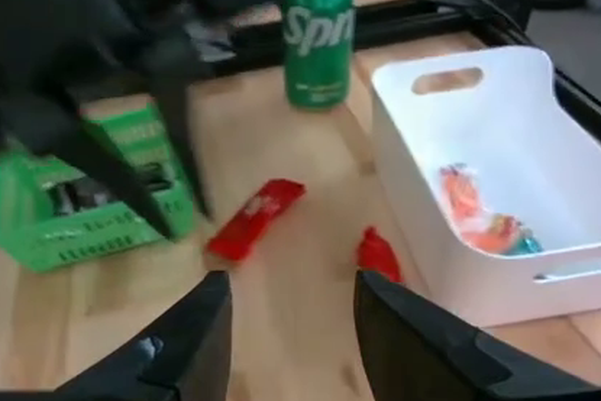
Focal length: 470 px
Which way, and how far, should the hand shift sideways to be centered on the green can at (316, 34)? Use m. Format: JSON Count right as positive.
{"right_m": 0.038}

Which way, and how far, should the hand shift sideways to be centered on the white basket at (530, 190)? Use m. Format: JSON Use signs: + is right.
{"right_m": 0.200}

If the gripper moves 0.5 m in the direction it points, is it still short of the white basket at (530, 190), or not? Format: JSON
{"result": false}

gripper pushed 0.13 m where it points... still short of the green can at (316, 34)? Format: JSON
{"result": true}

Is moving up or moving down in the wrist cam view what aims the gripper at the green can at (316, 34)? Format: JSON
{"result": "up"}

